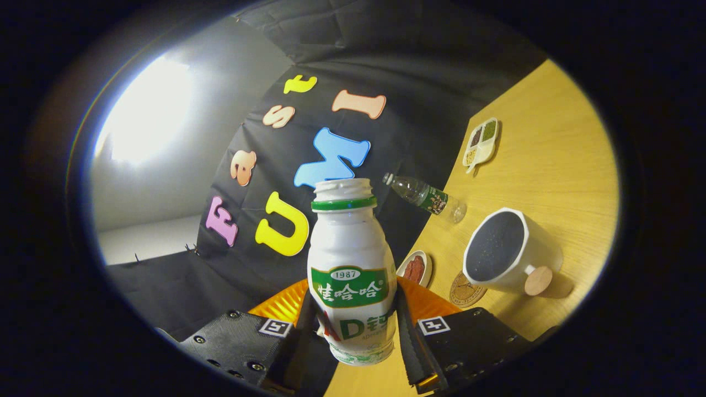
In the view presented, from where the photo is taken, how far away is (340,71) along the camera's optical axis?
0.763 meters

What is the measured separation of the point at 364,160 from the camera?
31.57 inches

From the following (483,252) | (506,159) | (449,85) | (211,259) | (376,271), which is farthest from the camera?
(211,259)

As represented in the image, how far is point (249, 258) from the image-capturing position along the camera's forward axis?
0.870 meters

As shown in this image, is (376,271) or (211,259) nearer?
(376,271)

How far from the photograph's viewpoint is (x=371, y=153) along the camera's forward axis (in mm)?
796

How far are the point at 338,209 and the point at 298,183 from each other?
32.32 inches

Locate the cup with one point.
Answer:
[510, 251]

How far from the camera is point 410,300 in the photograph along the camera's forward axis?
92 mm

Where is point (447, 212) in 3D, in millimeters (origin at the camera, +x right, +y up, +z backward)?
(193, -16, -356)

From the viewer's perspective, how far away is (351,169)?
0.811 meters

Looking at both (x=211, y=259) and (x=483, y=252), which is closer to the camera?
(x=483, y=252)

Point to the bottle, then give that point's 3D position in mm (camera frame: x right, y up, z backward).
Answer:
(351,270), at (-3, -39, -90)

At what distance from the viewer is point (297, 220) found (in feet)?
2.777

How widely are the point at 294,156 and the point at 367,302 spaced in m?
0.918

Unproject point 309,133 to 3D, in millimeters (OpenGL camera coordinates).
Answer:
(-253, 432, -858)

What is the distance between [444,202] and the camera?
349 millimetres

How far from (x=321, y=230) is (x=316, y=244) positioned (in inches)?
0.40

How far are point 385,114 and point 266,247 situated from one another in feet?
3.265
